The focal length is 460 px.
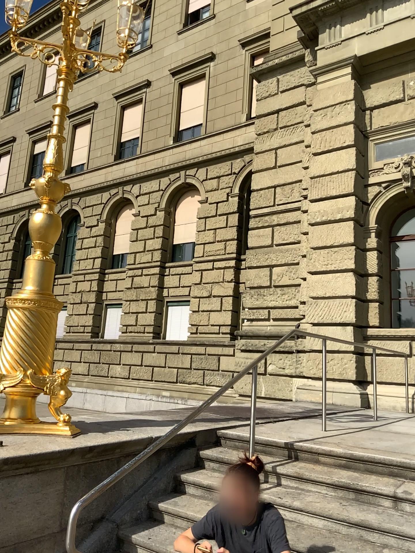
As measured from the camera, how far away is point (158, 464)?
3801mm

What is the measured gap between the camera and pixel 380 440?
13.4 ft

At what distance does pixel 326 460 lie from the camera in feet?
12.2

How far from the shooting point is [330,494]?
324cm

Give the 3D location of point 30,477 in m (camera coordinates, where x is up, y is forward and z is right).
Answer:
(-1.28, 2.85, -1.09)

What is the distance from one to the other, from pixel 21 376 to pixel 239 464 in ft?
6.12

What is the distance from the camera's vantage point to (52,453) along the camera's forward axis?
294 centimetres

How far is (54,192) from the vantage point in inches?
144

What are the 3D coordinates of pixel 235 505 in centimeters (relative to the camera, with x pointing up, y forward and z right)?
(-117, 229, 14)

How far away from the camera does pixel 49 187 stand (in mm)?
3672

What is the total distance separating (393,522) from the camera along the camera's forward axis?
286 cm

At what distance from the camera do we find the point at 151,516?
11.4ft

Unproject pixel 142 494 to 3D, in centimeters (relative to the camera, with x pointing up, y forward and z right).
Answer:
(-170, 349, -48)

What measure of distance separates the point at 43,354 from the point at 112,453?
908 mm
